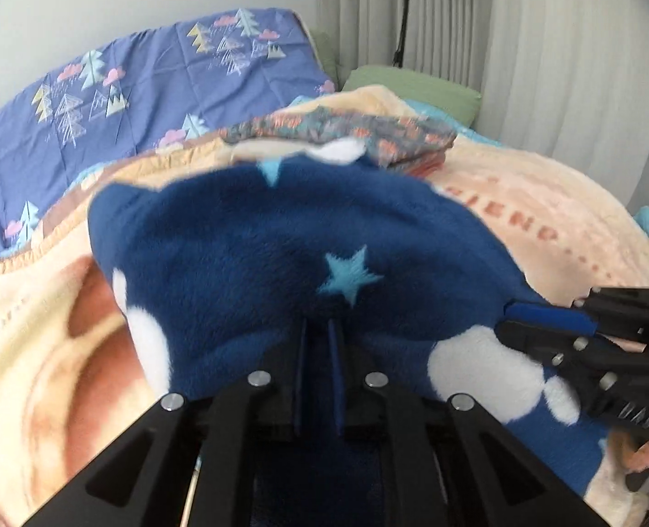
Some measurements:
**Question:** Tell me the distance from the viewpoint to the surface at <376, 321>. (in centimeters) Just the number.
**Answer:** 11.6

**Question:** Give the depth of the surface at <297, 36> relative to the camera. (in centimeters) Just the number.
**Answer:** 82.0

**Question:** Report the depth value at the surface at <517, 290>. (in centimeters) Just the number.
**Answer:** 13.1

